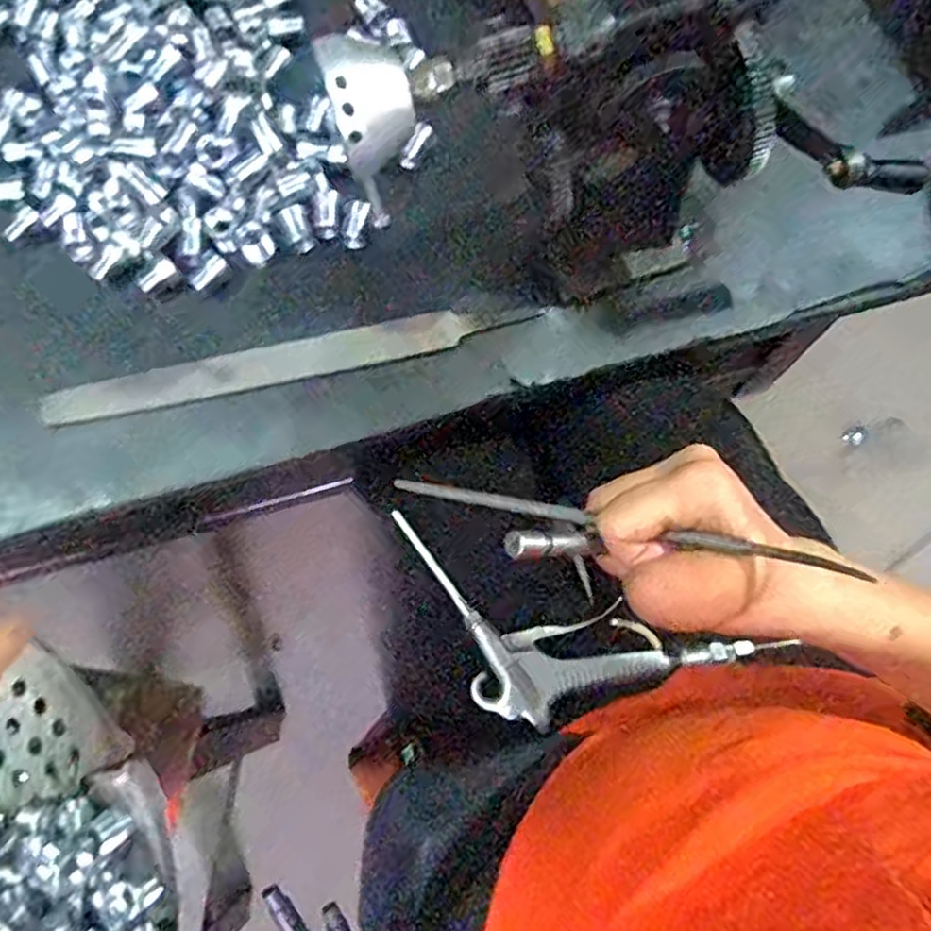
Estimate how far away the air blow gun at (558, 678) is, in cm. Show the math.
Opposite edges: (391, 516), (755, 649)
Actual span ≈ 24.5 cm
Apparent span = √((755 − 391)² + (649 − 516)²) = 388 px
Focal length ≈ 740 px
Distance = focal length × actual span ÷ apparent span = 740 × 24.5 ÷ 388 = 46.7 cm
